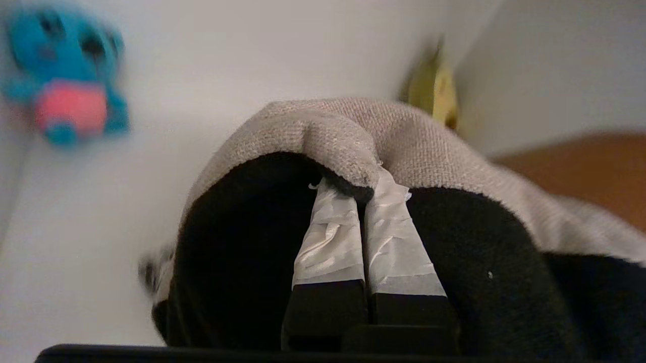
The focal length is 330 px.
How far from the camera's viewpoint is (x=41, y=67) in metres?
0.389

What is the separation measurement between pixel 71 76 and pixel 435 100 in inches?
23.10

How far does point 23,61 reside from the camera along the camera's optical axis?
38.2 centimetres

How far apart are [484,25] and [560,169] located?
0.297 metres

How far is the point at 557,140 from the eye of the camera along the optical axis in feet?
1.738

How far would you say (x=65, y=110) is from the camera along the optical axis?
409 mm

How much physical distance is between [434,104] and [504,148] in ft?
0.506

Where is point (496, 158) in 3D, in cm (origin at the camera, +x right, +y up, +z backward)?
(32.1, 5.2, -61.1)

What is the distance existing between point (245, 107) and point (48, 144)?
0.963 feet

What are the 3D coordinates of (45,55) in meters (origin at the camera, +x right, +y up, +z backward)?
(-0.331, 0.155, -0.386)

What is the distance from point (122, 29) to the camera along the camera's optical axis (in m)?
0.463

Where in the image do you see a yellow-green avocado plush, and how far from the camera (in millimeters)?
(434, 91), 641 millimeters

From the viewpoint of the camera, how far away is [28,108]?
1.290 ft

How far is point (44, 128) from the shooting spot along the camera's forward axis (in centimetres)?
40.8

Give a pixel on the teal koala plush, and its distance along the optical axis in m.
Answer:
[65,75], 0.402 m

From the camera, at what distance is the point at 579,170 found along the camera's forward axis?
47.8 centimetres

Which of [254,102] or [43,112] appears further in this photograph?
[254,102]
